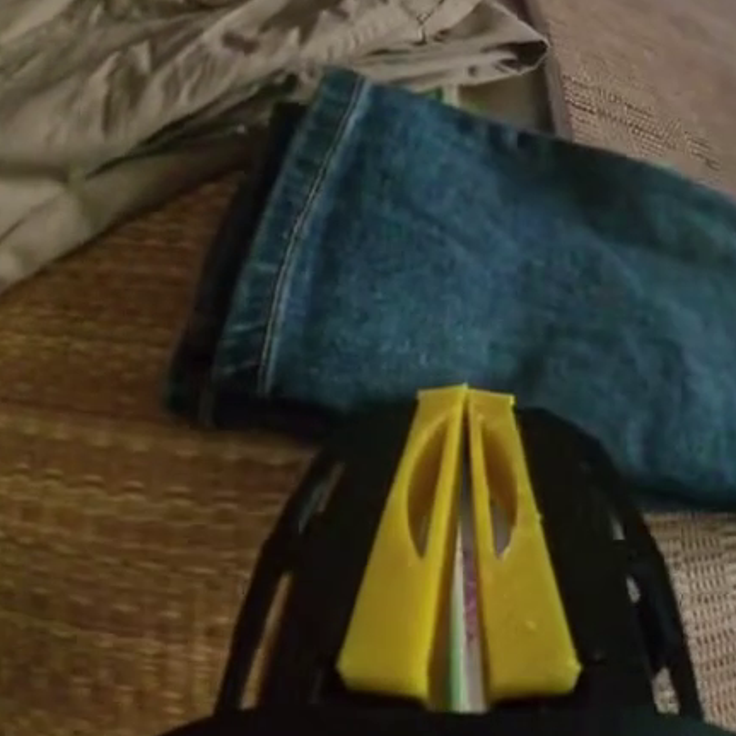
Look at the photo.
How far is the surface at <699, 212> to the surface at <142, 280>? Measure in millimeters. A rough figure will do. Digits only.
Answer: 311
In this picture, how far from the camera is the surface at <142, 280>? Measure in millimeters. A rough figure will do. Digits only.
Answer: 195
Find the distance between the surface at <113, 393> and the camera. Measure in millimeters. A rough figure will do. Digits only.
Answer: 176
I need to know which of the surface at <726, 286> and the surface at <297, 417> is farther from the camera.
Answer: surface at <726, 286>
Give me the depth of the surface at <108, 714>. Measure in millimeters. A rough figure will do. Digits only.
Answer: 131
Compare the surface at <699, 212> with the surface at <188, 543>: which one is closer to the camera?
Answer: surface at <188, 543>
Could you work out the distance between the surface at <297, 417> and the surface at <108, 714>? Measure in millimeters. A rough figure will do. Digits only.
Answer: 128
